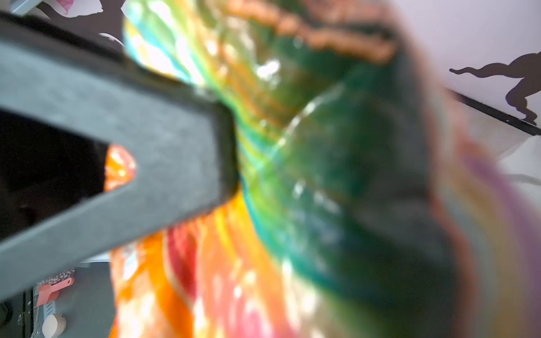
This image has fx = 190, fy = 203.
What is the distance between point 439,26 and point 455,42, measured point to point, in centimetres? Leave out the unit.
5.2
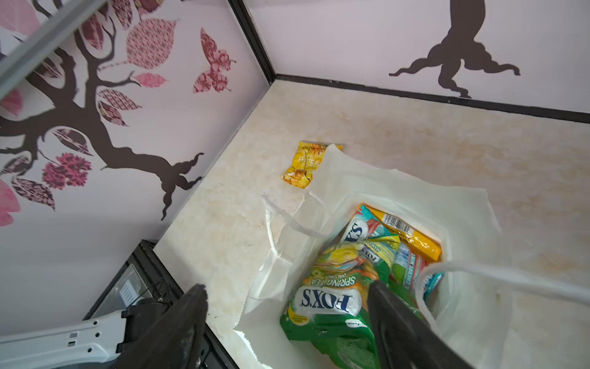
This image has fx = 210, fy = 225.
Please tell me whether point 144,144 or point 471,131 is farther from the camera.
point 144,144
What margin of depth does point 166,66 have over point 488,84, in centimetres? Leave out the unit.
11.3
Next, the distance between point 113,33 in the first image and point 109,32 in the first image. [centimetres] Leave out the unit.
0.8
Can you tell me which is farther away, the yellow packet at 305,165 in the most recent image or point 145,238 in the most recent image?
point 145,238 in the most recent image
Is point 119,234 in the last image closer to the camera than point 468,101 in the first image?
No
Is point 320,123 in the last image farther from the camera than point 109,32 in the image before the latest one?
Yes
